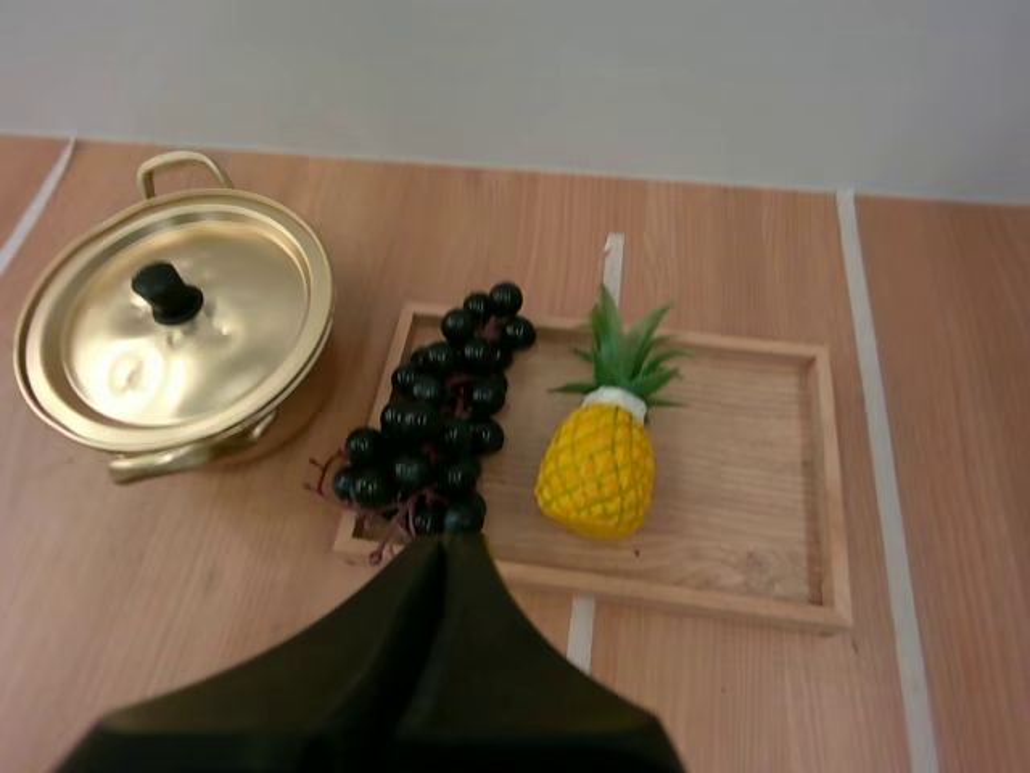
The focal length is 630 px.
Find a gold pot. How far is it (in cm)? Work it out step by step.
Position in the image: (173, 334)
Opposite edges: (85, 444), (295, 215)
Span in the image = √((295 − 85)² + (444 − 215)²) = 311 px
Physical span ≈ 16.6 cm
Depth = focal length × physical span / span in the image = 630 × 16.6 / 311 = 33.6 cm
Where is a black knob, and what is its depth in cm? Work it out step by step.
Position in the image: (173, 298)
Opposite edges: (151, 309), (181, 279)
Span in the image = √((181 − 151)² + (309 − 279)²) = 42 px
Physical span ≈ 2.2 cm
Depth = focal length × physical span / span in the image = 630 × 2.2 / 42 = 33.0 cm
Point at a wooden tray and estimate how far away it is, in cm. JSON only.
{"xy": [742, 535], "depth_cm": 33.5}
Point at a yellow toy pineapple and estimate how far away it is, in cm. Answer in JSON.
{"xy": [596, 482], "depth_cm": 29.3}
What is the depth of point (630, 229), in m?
0.447
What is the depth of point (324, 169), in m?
0.487
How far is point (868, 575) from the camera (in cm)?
33.0
